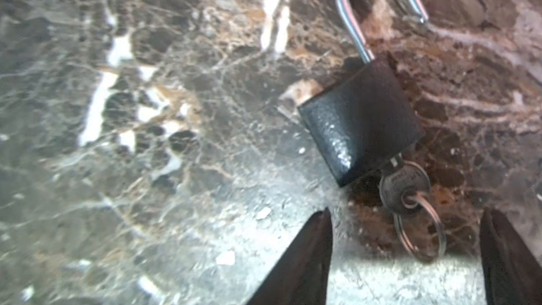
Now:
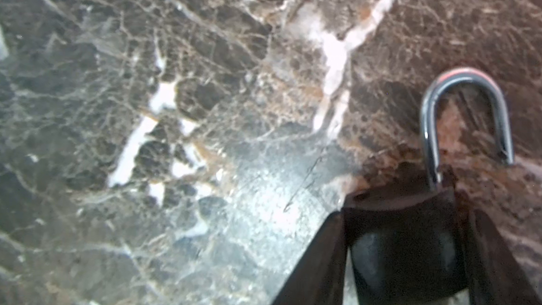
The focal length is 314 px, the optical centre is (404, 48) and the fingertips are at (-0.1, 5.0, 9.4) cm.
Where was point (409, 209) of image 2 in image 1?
[350, 82]
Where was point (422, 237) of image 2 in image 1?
[370, 102]
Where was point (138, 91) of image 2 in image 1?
[94, 50]
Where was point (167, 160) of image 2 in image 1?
[133, 108]
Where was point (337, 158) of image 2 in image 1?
[288, 68]
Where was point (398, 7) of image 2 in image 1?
out of view
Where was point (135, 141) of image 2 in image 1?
[99, 97]
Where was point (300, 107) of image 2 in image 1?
[246, 30]
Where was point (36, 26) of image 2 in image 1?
out of view
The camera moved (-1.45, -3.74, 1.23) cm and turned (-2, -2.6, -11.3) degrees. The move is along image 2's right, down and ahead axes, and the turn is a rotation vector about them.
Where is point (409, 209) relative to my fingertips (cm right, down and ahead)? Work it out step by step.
Match in image 1: (350, 82)
Lens distortion: small
Without the rotation = (350, 82) rotated by (2, 2.6, 11.3) degrees = (360, 61)
Shift in y = 61 - 209 = -148 px
Pixels from centre = 61 - 48 = 13 px
Depth = (focal length · move down - pixels from centre · move ahead) / shift = (314 · (-3.74) - 13 · 1.23) / (-148) = (-1174.36 - 15.99) / (-148) = -1190.35 / (-148) = 8.0 cm
Right of the camera ≈ 0.1 cm
Down from the camera ≈ 3.9 cm
From the fingertips = (right, down, depth) - fingertips = (0.1, 3.9, 8.0) - (-0.1, 5.0, 9.4) = (0.2, -1.1, -1.4) cm
If I closed now, would that point be between the fingertips? maybe
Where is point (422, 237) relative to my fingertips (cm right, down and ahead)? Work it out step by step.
Match in image 1: (370, 102)
Lens distortion: small
Without the rotation = (370, 102) rotated by (2, 2.6, 11.3) degrees = (376, 84)
Shift in y = 84 - 237 = -153 px
Pixels from centre = 84 - 48 = 36 px
Depth = (focal length · move down - pixels from centre · move ahead) / shift = (314 · (-3.74) - 36 · 1.23) / (-153) = (-1174.36 - 44.28) / (-153) = -1218.64 / (-153) = 8.0 cm
Right of the camera ≈ 0.5 cm
Down from the camera ≈ 4.5 cm
From the fingertips = (right, down, depth) - fingertips = (0.5, 4.5, 8.0) - (-0.1, 5.0, 9.4) = (0.6, -0.5, -1.4) cm
If I closed now, would that point be between the fingertips? maybe
